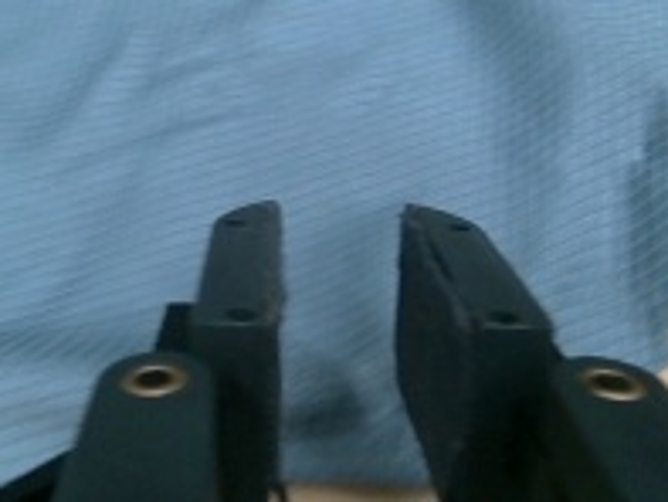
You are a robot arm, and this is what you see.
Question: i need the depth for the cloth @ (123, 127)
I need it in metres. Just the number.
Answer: 0.162

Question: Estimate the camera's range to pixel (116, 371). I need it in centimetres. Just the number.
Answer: 7.1

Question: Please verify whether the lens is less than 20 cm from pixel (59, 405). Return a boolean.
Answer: True

